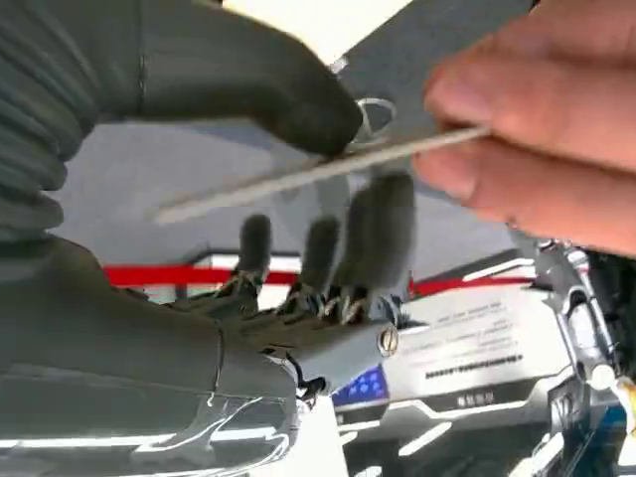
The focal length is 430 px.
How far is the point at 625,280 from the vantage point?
167.7 centimetres

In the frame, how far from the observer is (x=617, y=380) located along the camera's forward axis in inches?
62.05

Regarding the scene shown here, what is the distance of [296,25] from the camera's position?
1.474ft

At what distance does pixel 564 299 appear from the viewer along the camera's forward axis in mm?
1745

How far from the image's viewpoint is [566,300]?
1733 millimetres
